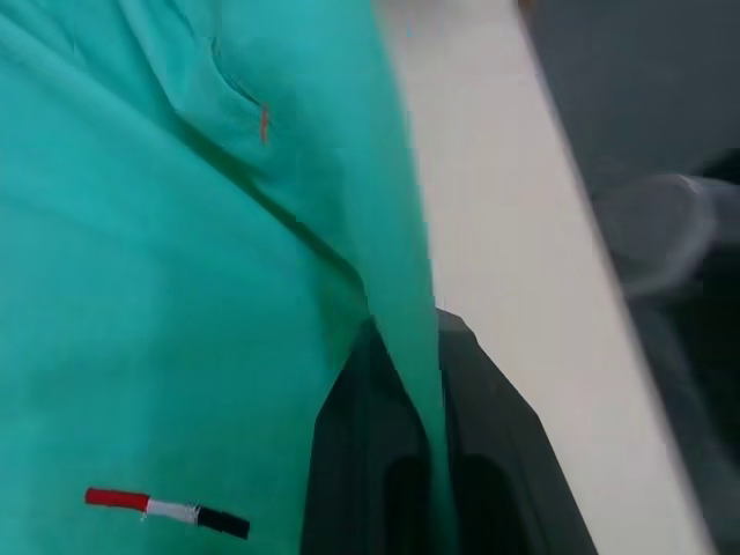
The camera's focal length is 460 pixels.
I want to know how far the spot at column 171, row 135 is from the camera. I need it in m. 0.11 m.
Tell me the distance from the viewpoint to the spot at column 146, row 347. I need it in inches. 4 in.
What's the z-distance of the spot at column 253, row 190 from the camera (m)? 0.10 m.
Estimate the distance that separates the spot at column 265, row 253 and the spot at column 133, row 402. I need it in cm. 4 cm.
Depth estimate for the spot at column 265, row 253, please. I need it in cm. 10 cm.
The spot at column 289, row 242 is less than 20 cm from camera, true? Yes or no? Yes.
